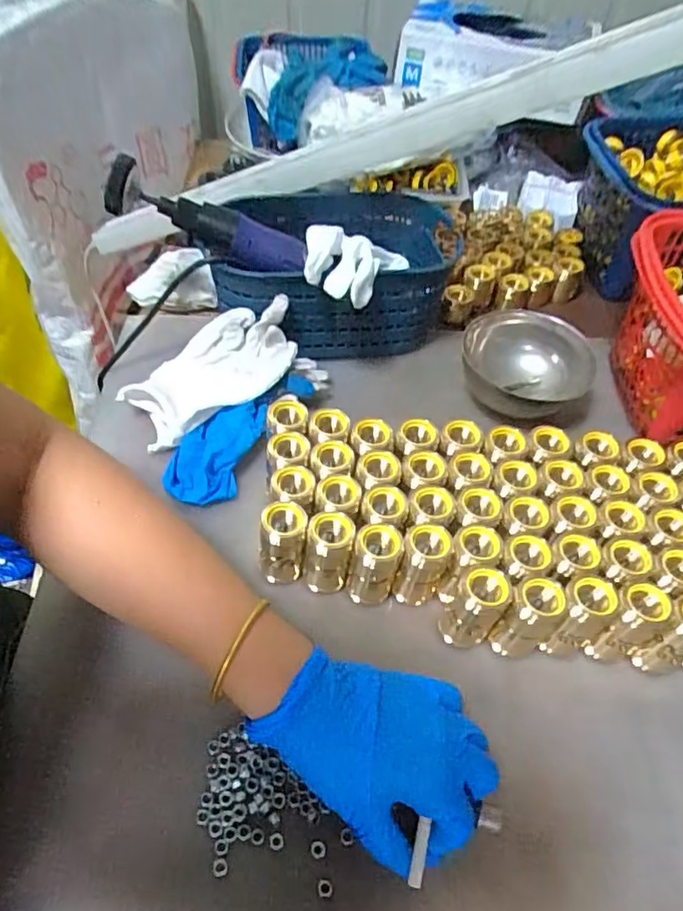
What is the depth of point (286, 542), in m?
0.406
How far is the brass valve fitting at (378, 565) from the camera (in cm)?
40.7
